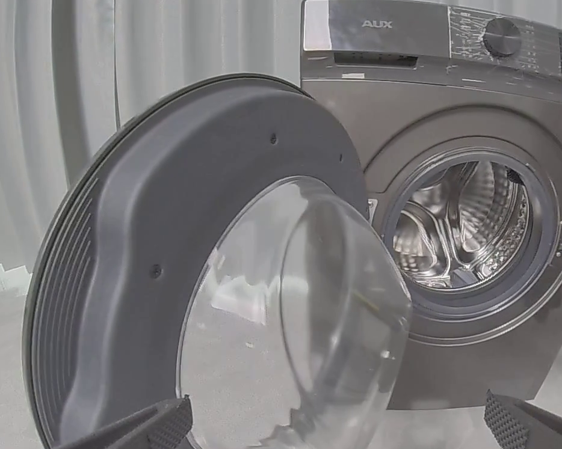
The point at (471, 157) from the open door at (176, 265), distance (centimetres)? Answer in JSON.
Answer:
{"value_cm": 44.5}
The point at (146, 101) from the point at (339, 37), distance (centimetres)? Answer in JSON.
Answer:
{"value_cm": 88.6}
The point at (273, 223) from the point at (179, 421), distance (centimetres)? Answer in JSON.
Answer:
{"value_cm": 15.2}
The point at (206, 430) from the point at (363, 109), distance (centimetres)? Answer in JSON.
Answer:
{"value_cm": 42.7}
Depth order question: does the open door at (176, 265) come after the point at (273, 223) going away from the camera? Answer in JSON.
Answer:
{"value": false}
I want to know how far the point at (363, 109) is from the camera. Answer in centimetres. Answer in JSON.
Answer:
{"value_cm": 43.0}
